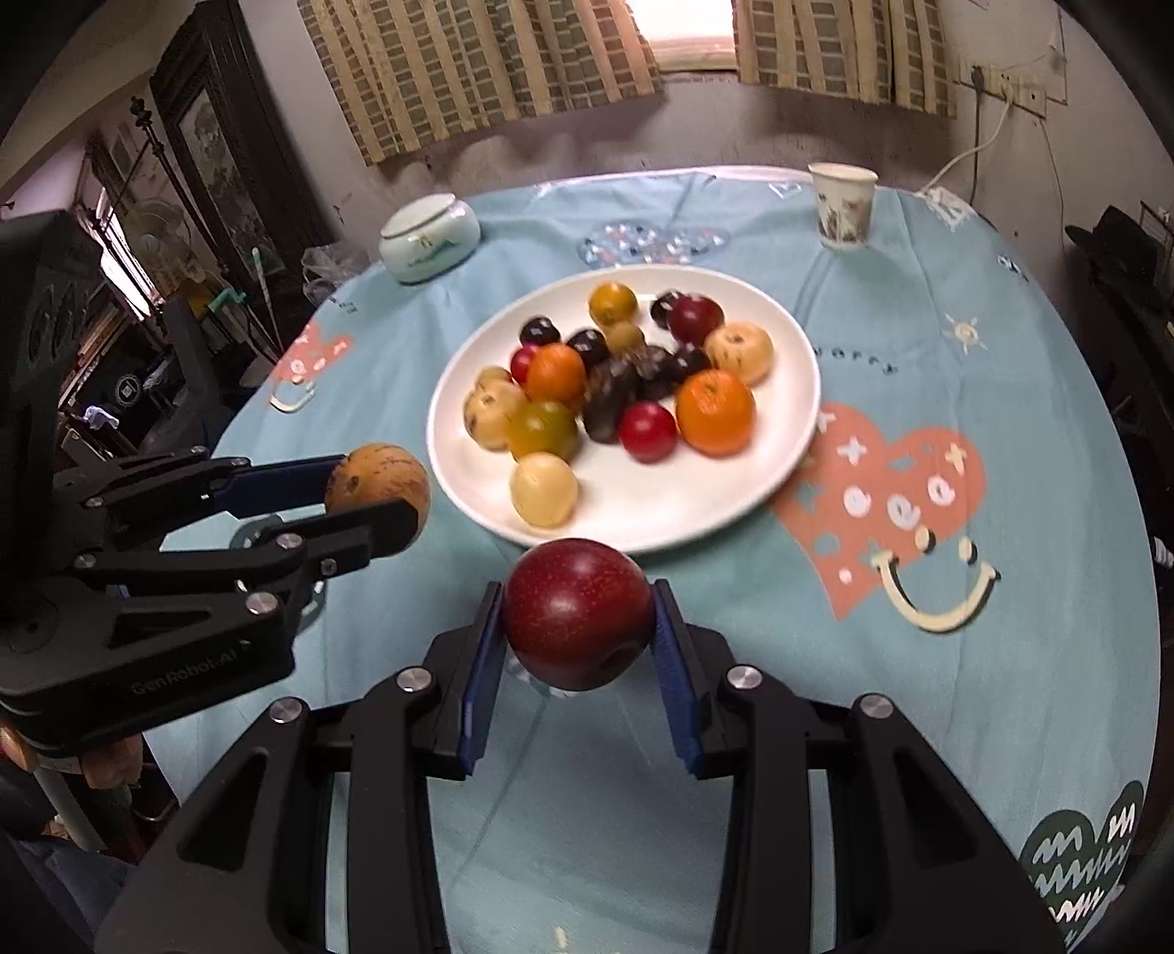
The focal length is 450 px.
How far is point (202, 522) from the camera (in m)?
0.358
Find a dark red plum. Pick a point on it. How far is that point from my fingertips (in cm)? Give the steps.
Where the fingertips would meet: pixel (584, 604), depth ≈ 12.9 cm
Dark red plum: pixel (577, 613), depth ≈ 9.7 cm
Forward = object depth − fingertip depth = 9.7 − 12.9 = -3.2 cm
Right of the fingertips ≈ -0.2 cm
Down from the fingertips ≈ -0.7 cm
Straight-line distance = √(forward² + right² + down²) = √((-3.2)² + (-0.2)² + (-0.7)²) = 3.3 cm
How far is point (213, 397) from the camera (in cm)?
153.2
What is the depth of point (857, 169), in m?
0.311
